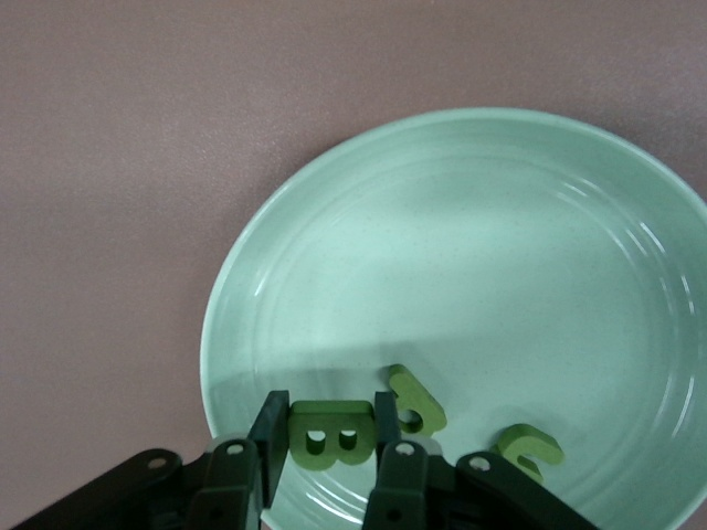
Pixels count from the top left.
**Question:** Let me know the depth of the green plate at (464, 222). Tell me briefly.
**Answer:** Roughly 17 cm from the viewpoint.

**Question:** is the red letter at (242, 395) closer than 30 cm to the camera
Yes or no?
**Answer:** The camera can't see the red letter from here.

